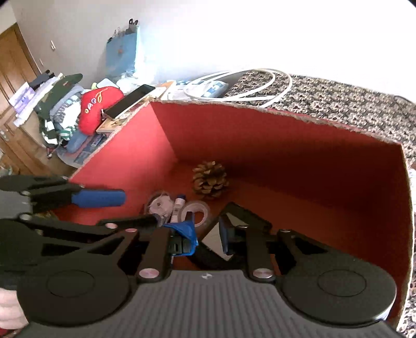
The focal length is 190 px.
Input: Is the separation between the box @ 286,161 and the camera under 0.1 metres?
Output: Nope.
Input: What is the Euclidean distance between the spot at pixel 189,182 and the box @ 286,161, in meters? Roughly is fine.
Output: 0.15
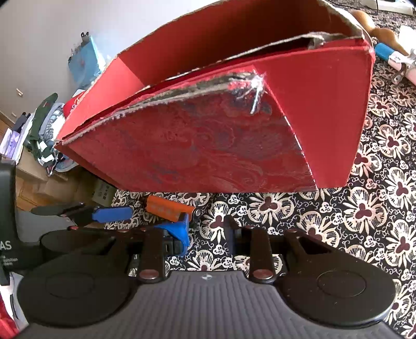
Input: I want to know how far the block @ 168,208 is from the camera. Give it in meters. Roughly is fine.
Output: 0.20
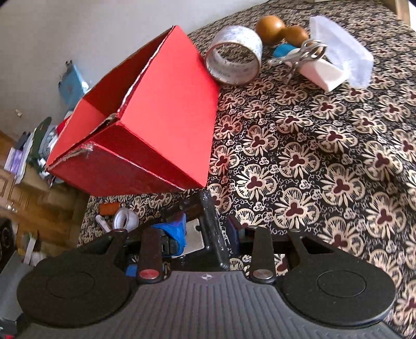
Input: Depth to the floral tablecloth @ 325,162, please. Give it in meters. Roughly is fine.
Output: 0.16
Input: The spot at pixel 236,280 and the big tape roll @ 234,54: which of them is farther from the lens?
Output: big tape roll @ 234,54
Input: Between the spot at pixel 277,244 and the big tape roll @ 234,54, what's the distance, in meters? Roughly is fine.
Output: 0.36
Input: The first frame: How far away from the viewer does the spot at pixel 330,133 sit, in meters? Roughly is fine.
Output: 0.14
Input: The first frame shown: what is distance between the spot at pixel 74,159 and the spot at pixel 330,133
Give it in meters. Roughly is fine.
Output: 0.62
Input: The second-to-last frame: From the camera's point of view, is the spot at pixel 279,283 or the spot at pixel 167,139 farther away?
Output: spot at pixel 167,139
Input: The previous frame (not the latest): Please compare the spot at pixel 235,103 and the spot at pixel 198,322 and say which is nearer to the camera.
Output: spot at pixel 198,322
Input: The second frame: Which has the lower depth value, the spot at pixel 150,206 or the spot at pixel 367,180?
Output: spot at pixel 367,180
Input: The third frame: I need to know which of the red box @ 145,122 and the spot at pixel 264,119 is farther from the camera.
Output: spot at pixel 264,119
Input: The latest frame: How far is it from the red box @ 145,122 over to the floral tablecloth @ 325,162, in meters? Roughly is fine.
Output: 0.17
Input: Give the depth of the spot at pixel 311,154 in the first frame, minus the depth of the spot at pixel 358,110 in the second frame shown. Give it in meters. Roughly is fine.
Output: 0.10
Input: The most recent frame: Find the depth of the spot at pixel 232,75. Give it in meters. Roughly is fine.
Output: 0.29
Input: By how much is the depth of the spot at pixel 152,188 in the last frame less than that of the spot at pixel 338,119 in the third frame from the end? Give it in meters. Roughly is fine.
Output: 0.06
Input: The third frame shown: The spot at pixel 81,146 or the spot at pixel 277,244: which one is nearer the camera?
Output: spot at pixel 277,244
